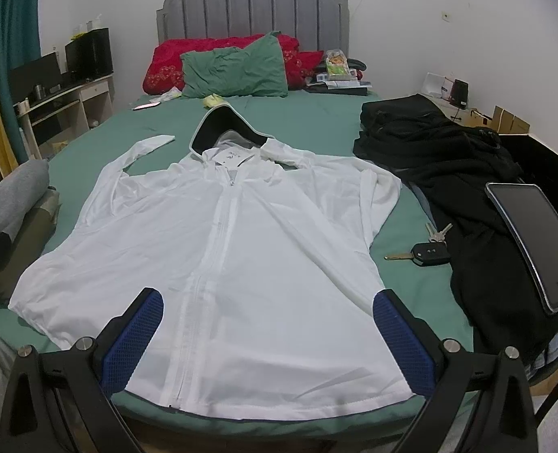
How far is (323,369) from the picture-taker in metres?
0.200

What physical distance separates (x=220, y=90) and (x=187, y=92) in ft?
0.709

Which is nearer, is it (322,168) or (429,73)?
(322,168)

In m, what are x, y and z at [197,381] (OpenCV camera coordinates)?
(-0.074, 0.144, 0.188)

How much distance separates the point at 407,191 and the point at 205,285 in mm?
417

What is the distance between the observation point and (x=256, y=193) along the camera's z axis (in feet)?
1.361

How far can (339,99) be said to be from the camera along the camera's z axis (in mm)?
1042

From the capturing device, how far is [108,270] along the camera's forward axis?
0.279 metres

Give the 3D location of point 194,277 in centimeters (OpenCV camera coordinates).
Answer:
(-10.1, 6.2, 28.2)

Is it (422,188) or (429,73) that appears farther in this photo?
(429,73)

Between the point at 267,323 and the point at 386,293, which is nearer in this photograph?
the point at 386,293

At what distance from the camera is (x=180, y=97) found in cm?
116.5

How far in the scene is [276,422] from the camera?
0.168m

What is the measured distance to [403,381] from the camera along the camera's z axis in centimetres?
18.3

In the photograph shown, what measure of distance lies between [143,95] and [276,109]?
3.295ft

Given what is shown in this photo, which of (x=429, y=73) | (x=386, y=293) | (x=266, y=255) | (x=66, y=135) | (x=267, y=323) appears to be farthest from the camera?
(x=429, y=73)

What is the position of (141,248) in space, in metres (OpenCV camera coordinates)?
(-0.198, 0.032, 0.317)

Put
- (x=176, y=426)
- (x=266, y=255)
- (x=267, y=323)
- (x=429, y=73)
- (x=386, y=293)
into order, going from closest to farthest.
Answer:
(x=386, y=293) → (x=176, y=426) → (x=267, y=323) → (x=266, y=255) → (x=429, y=73)

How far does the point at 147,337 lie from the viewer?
85mm

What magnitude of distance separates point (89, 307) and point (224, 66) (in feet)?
4.026

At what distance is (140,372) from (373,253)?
32.7 cm

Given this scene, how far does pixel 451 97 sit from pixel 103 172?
2438 mm

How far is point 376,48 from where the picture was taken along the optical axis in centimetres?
149.5
